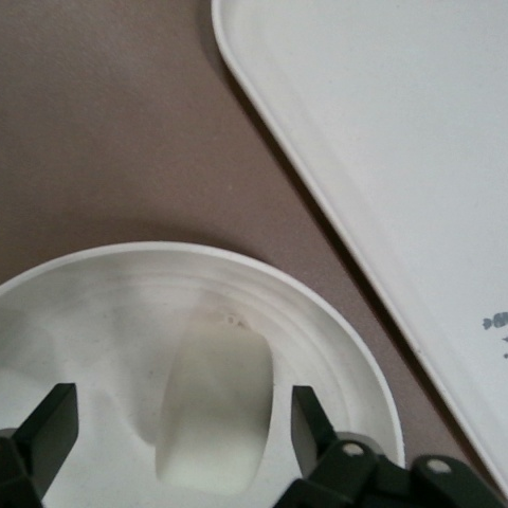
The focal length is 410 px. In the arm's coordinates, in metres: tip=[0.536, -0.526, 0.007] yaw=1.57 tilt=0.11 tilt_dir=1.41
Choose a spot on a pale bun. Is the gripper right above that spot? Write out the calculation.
Pale bun: at (213, 413)
Spot straight below the gripper: (183, 413)
Gap right in the picture: about 0.009 m
Gap up in the picture: about 0.015 m
Picture right, in the arm's axes = (cos(yaw), sin(yaw)) = (cos(1.57), sin(1.57)) = (0.001, 1.000)
Picture up, in the arm's axes = (-sin(yaw), cos(yaw)) = (-1.000, 0.001)
Move = gap right * picture right + gap up * picture up = 0.009 * (0.001, 1.000) + 0.015 * (-1.000, 0.001) = (-0.015, 0.009) m
Target = tip + move = (0.536, -0.526) + (-0.015, 0.009) = (0.521, -0.517) m
Length of the move = sqrt((-0.015)^2 + 0.009^2) = 0.017 m
Lined up (within 0.02 m)? 0.017 < 0.02, so yes
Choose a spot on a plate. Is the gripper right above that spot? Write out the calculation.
Plate: at (26, 329)
Spot straight below the gripper: (183, 413)
Gap right in the picture: about -0.059 m
Gap up in the picture: about 0.037 m
Picture right, in the arm's axes = (cos(yaw), sin(yaw)) = (cos(1.57), sin(1.57)) = (0.001, 1.000)
Picture up, in the arm's axes = (-sin(yaw), cos(yaw)) = (-1.000, 0.001)
Move = gap right * picture right + gap up * picture up = -0.059 * (0.001, 1.000) + 0.037 * (-1.000, 0.001) = (-0.037, -0.059) m
Target = tip + move = (0.536, -0.526) + (-0.037, -0.059) = (0.499, -0.585) m
Length of the move = sqrt((-0.037)^2 + (-0.059)^2) = 0.070 m
Lined up (within 0.02 m)? 0.070 >= 0.02, so no
